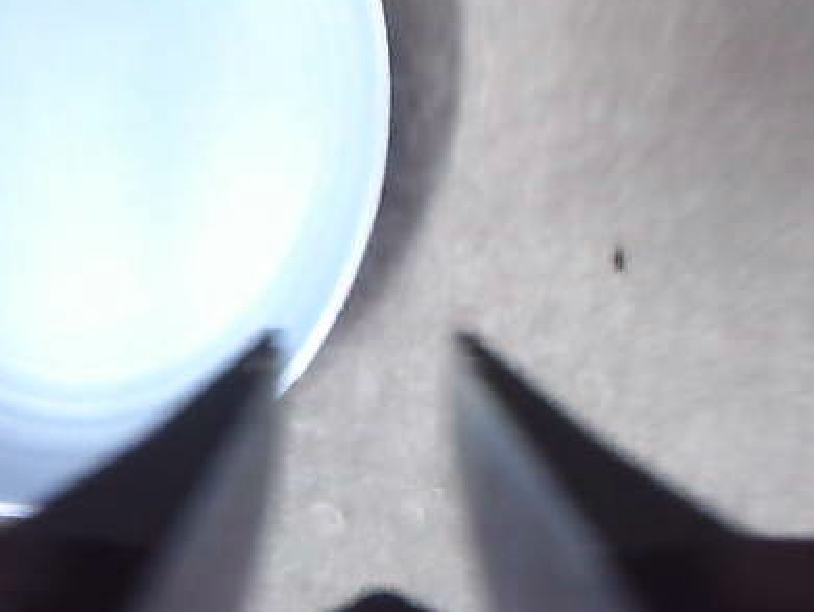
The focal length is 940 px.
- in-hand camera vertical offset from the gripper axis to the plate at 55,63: 0.006m up.
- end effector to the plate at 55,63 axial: 0.148m.
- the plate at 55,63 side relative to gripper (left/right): Left.
